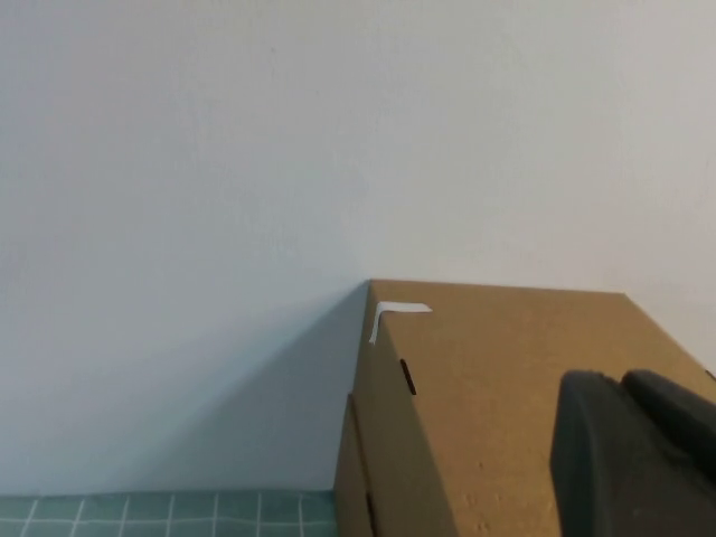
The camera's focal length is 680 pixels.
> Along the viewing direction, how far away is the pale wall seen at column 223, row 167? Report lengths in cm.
57.7 centimetres
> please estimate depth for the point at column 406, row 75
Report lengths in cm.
55.8 centimetres
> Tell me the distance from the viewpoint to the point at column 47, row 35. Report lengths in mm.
510 millimetres
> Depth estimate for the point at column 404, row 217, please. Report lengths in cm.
62.2 centimetres
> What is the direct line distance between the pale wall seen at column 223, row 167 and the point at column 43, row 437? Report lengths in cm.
35.2 centimetres
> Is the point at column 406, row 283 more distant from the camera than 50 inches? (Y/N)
N
